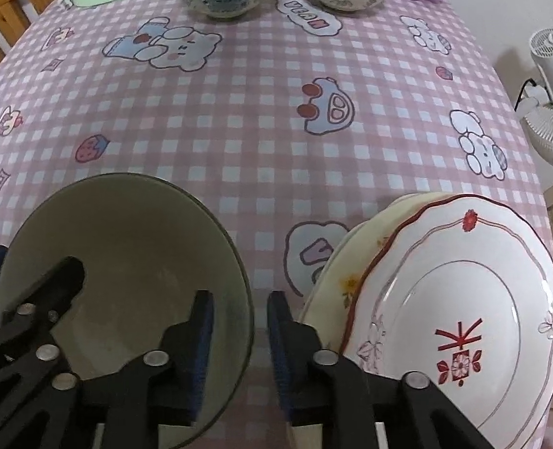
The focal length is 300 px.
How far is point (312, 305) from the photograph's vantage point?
0.461 feet

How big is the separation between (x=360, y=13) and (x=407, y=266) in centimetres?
32.6

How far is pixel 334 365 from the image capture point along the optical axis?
0.074 m

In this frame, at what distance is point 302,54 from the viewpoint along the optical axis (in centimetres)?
25.8

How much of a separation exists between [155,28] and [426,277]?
353 millimetres

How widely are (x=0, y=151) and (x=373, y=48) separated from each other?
40.7 centimetres

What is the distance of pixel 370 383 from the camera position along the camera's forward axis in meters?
0.073

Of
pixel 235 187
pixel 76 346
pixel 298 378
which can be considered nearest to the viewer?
pixel 298 378

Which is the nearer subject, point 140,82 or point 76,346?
point 76,346

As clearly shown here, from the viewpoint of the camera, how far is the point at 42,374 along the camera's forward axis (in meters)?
0.053

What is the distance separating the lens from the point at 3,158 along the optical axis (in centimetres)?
20.2

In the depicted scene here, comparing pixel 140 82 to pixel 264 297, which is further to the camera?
pixel 140 82

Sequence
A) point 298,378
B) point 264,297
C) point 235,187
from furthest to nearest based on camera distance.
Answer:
point 235,187, point 264,297, point 298,378

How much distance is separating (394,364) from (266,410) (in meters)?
0.078

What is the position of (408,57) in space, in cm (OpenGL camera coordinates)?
(15.0, 18.1, -27.3)

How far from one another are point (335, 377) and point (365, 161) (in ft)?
0.589

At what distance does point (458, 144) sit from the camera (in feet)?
0.769

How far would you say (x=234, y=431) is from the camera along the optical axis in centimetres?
14.9

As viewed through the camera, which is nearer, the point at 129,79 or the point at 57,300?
the point at 57,300

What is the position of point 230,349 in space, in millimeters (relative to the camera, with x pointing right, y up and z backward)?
(-17, -50, -113)

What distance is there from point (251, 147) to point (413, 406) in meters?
0.193

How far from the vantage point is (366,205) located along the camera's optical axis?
0.205 metres

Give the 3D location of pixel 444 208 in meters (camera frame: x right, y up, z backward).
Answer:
(0.092, 0.008, -0.147)
